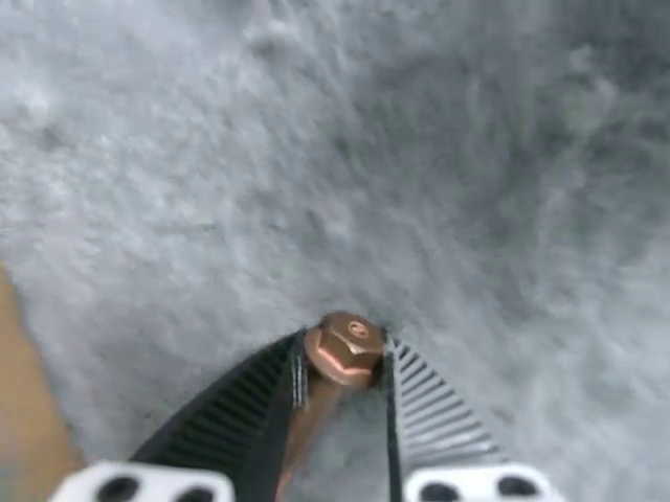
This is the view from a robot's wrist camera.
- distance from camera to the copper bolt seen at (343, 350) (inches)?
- Maybe 4.4 inches.
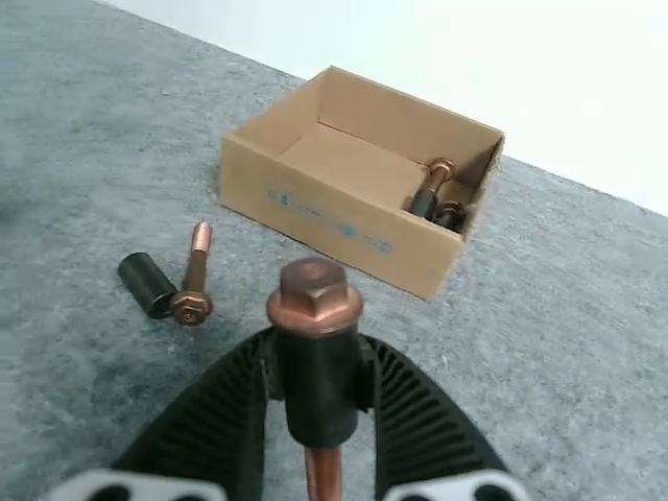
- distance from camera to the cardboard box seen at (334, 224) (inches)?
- Maybe 10.7 inches.
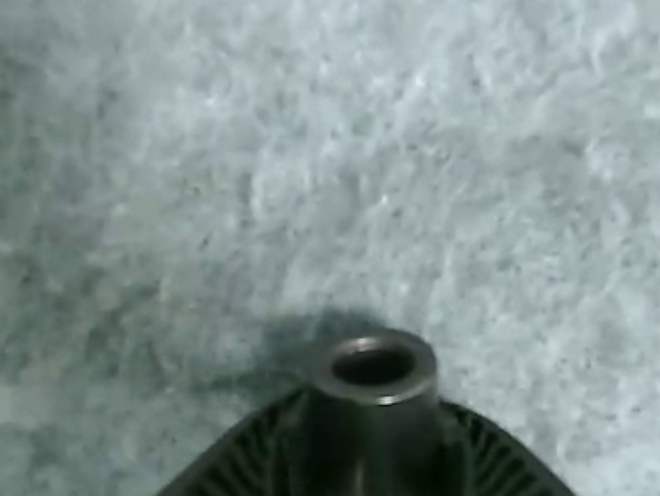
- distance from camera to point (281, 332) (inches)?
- Maybe 5.4 inches.
